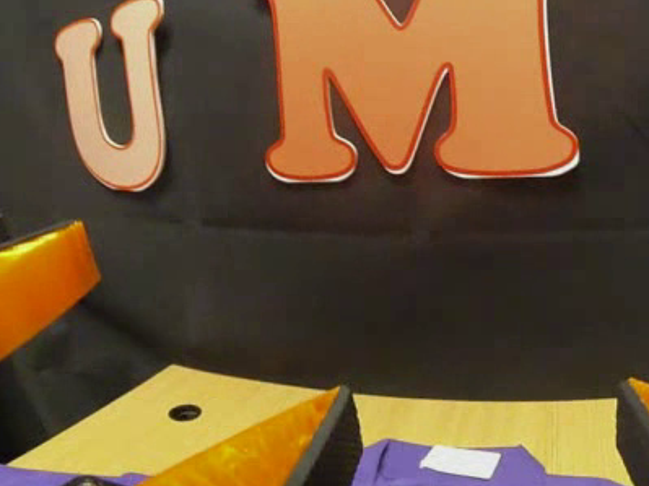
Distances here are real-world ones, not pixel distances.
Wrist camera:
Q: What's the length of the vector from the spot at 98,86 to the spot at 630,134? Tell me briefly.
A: About 70.8 centimeters, straight-line.
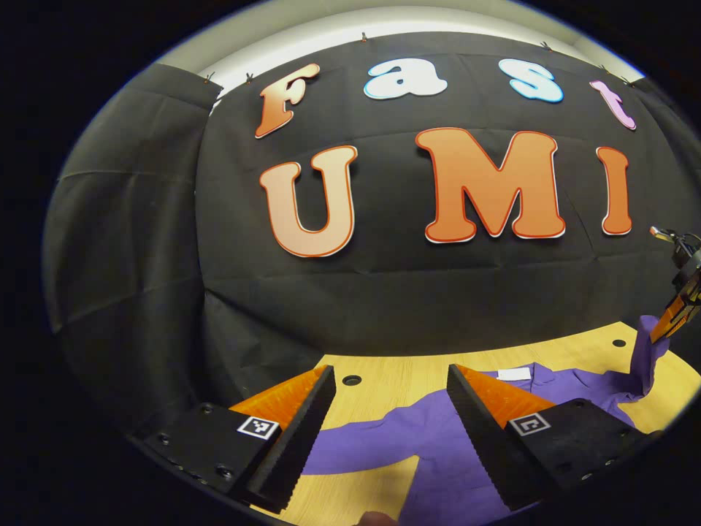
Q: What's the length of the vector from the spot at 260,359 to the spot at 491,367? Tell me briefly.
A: About 82.3 centimeters, straight-line.
